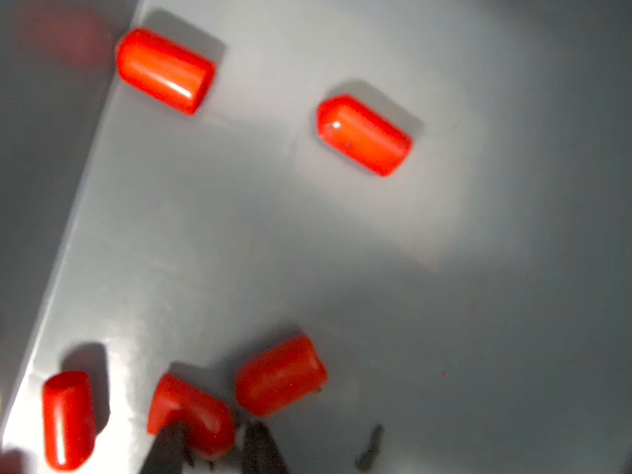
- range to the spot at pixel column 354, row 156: 3 in
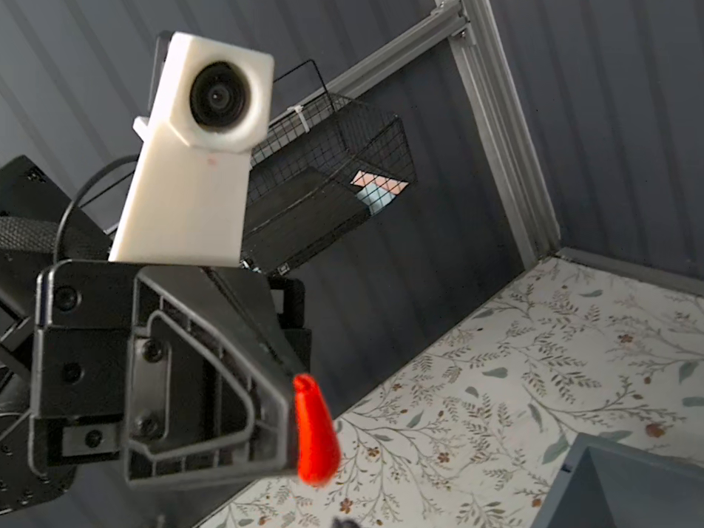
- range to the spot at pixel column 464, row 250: 33 in
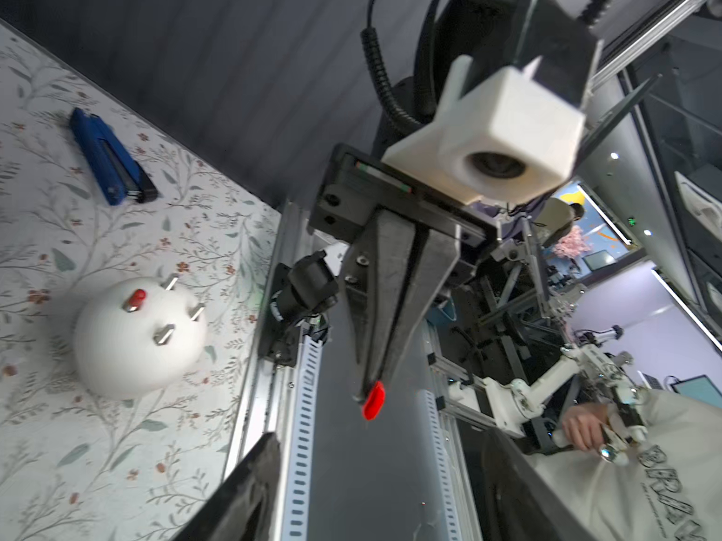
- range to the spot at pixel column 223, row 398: 18 in
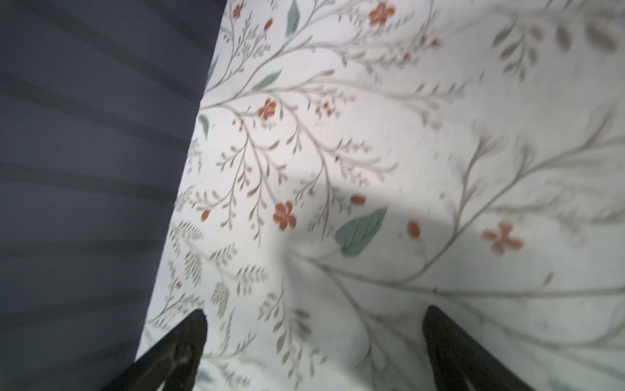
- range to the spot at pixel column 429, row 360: 4 in
